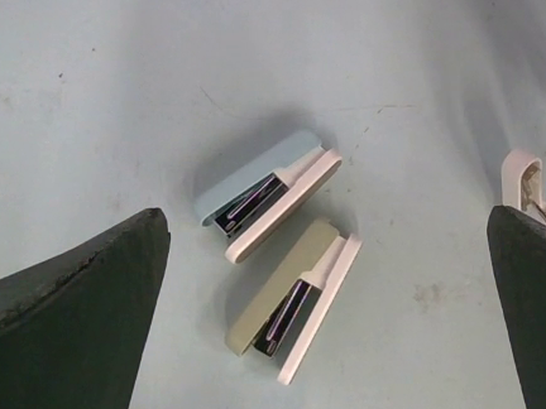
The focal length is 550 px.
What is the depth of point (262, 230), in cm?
35.9
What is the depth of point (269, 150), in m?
0.381
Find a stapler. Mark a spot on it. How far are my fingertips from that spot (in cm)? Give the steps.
Where the fingertips would meet: at (327, 217), depth ≈ 14.9 cm
Stapler: at (252, 201), depth ≈ 36.8 cm
Forward = object depth - fingertip depth = 36.8 - 14.9 = 21.9 cm
Right of the fingertips ≈ -5.5 cm
Down from the fingertips ≈ 1.5 cm
Straight-line distance = √(forward² + right² + down²) = √(21.9² + (-5.5)² + 1.5²) = 22.6 cm
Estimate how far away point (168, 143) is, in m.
0.403
